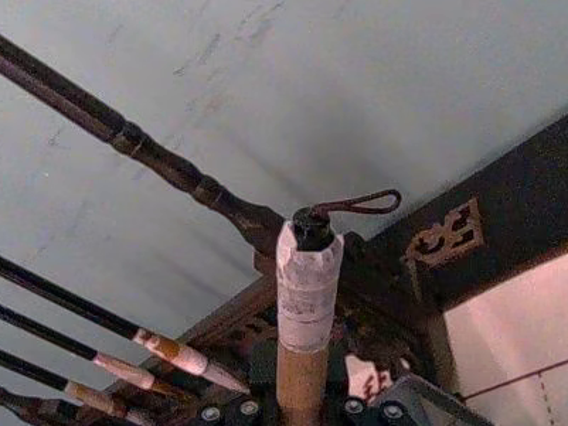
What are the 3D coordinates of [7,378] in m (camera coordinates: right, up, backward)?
(-0.322, -0.193, -0.652)

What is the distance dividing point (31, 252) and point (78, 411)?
0.487 ft

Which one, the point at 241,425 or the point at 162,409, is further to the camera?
the point at 162,409

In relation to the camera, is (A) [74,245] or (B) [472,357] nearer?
(B) [472,357]

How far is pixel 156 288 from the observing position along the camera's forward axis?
495 millimetres

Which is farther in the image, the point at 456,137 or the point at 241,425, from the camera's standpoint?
the point at 456,137

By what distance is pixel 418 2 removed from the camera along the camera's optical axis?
11.41 inches

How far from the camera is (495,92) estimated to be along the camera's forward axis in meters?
0.327

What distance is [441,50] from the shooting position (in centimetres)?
30.9

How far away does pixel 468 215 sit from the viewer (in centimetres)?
34.5

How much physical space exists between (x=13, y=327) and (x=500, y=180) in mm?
484

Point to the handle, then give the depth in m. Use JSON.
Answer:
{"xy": [302, 384], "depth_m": 0.140}

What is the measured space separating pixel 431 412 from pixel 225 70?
0.701 ft

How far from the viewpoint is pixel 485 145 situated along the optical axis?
0.355 metres

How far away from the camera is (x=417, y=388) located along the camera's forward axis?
0.766 ft

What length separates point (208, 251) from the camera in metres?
0.453

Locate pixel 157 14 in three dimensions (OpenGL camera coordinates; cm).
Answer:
(-7.0, 11.1, -30.3)

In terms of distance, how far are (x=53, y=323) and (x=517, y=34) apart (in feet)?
1.570
